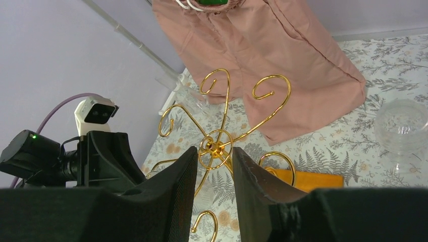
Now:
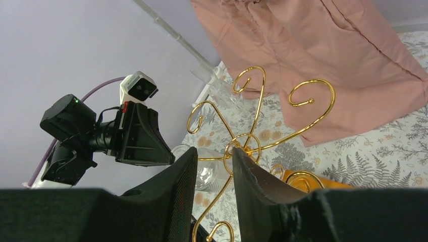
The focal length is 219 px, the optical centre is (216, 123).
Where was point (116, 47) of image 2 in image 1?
[75, 55]
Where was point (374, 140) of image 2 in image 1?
[327, 135]
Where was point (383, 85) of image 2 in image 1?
[331, 86]
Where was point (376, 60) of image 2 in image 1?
[322, 65]
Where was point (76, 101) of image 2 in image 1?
moved
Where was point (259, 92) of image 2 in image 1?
[224, 96]
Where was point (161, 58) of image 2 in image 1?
[124, 67]
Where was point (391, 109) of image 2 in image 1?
[339, 107]
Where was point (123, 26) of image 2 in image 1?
[81, 34]
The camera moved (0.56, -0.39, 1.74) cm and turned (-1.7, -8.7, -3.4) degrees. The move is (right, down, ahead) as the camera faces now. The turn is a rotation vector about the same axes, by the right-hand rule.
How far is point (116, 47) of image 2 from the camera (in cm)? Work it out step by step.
Same point in image 1: (75, 55)
Lens distortion: small
With the camera's turn undone = (75, 55) rotated by (1.7, 8.7, 3.4) degrees = (121, 47)
Disparity in x = 121 - 116 = 5 px, too small to triangulate
Estimated depth ≈ 75.1 cm
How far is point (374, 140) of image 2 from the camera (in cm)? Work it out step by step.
Same point in image 1: (327, 135)
Lens distortion: small
With the camera's turn undone = (327, 135) rotated by (1.7, 8.7, 3.4) degrees = (372, 138)
Disparity in x = 372 - 374 = -2 px, too small to triangulate
Estimated depth ≈ 46.9 cm
